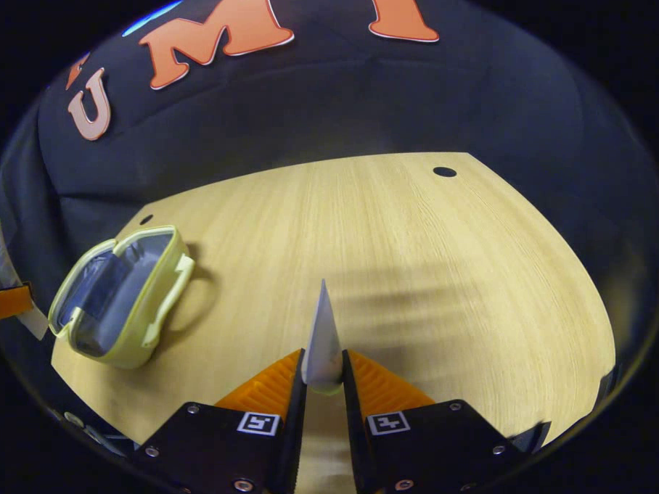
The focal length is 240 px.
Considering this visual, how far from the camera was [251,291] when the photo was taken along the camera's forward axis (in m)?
0.30

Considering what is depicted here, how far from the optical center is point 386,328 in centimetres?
22.8

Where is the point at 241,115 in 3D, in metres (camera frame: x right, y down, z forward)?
(-0.201, -0.352, 0.438)

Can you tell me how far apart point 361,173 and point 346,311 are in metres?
0.36

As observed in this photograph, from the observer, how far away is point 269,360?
21.8 centimetres

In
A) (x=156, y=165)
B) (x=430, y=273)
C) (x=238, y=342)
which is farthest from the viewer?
(x=156, y=165)

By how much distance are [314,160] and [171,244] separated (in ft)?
1.36

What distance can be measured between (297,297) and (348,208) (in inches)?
7.95

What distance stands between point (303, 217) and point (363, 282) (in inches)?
7.22

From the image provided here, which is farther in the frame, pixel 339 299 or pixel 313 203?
pixel 313 203

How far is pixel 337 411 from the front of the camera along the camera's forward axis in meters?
0.16

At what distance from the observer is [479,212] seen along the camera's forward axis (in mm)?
336

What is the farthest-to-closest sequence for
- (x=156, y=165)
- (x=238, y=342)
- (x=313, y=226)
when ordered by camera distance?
(x=156, y=165)
(x=313, y=226)
(x=238, y=342)

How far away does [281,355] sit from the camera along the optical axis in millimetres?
222

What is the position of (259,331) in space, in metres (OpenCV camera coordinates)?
(-0.082, 0.113, 0.250)

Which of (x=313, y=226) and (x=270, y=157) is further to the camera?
(x=270, y=157)

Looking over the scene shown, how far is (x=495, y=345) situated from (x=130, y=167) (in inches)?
37.92

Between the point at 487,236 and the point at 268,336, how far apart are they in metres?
0.34

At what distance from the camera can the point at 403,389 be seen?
0.289ft

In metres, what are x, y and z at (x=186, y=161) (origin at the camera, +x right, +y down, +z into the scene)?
(-0.396, -0.279, 0.527)

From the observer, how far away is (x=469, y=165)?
459 mm

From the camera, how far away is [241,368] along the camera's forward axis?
21.4 cm
